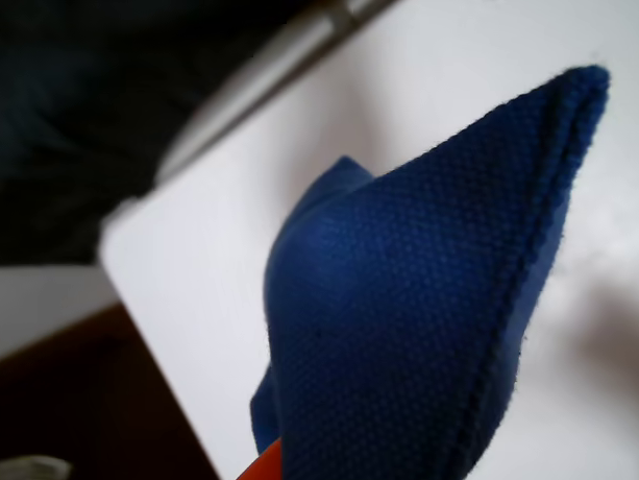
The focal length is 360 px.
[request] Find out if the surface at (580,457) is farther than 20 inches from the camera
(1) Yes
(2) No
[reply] (2)
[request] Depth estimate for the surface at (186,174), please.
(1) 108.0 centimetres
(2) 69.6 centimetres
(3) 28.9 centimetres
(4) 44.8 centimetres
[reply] (3)
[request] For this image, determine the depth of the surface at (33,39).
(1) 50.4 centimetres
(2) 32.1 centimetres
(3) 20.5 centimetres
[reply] (2)
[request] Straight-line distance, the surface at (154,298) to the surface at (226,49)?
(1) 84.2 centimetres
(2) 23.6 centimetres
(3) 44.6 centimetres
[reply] (2)
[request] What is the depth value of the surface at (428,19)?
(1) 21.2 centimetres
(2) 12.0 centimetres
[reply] (1)
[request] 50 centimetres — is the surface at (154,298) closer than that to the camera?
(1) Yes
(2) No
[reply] (1)
